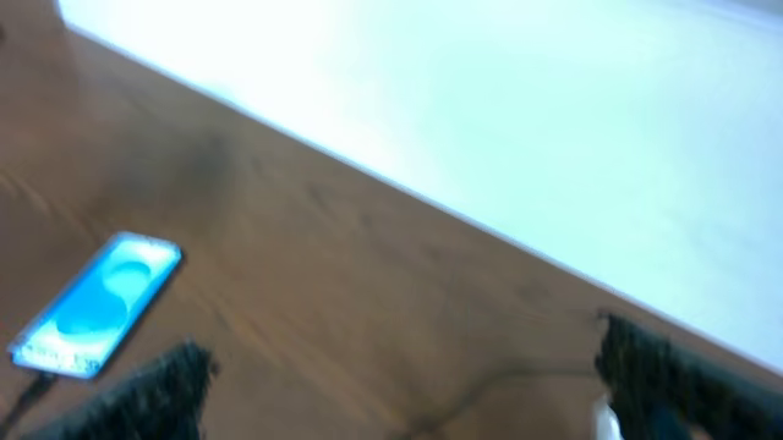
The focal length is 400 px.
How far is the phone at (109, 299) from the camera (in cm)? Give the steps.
Actual size ≈ 16.5 cm
Edge pixels: (43, 370), (165, 241)
Size in the image = sqrt((165 - 43)^2 + (370 - 241)^2) = 178 px
Depth = focal length * actual size / size in the image = 400 * 16.5 / 178 = 37.1 cm
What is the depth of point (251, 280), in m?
0.450
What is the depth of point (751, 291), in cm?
49.6
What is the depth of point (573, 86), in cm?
46.8
